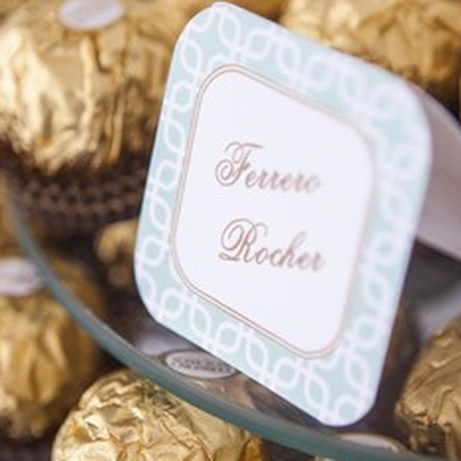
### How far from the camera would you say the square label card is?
Around 258 mm.

